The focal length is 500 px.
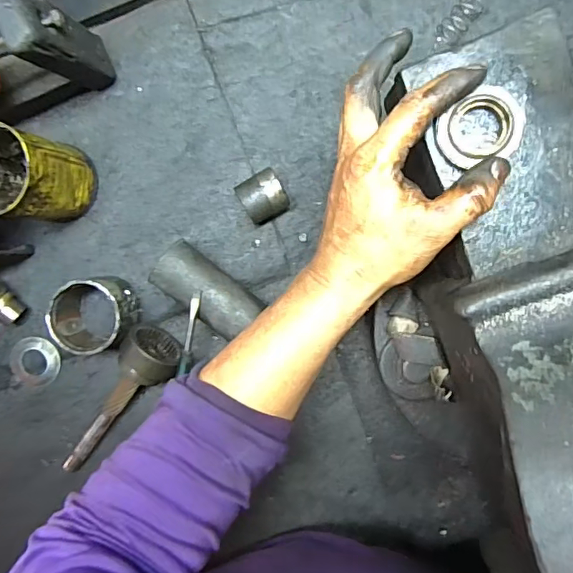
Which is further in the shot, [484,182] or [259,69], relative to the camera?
[259,69]

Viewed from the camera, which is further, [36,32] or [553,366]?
[36,32]

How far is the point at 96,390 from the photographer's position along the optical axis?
50.8 cm

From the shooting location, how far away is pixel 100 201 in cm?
48.6

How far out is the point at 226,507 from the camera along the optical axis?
1.095 ft

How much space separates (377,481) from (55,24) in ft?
1.577

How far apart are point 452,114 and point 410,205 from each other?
0.065 meters

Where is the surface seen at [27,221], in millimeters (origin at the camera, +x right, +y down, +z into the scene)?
(-257, -65, 487)

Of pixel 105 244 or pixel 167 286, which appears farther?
pixel 105 244

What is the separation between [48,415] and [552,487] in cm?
46.9

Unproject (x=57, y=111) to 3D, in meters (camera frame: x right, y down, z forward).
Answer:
(-0.225, -0.172, 0.480)

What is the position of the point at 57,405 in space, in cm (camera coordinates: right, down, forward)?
(-23.8, 12.3, 51.3)

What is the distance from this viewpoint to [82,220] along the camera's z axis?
0.486 meters

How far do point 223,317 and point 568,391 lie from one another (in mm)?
274

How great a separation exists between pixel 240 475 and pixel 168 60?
379mm

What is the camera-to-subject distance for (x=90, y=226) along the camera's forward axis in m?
0.487

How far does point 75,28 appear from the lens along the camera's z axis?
16.47 inches

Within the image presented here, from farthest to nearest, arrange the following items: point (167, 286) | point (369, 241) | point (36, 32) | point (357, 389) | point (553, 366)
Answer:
point (357, 389) → point (167, 286) → point (36, 32) → point (369, 241) → point (553, 366)

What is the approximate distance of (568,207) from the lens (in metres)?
0.309

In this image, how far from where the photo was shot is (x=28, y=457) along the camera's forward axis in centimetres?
53.2

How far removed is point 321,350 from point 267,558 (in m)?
0.174

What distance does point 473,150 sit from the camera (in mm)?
301

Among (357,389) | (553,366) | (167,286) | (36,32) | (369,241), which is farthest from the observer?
(357,389)
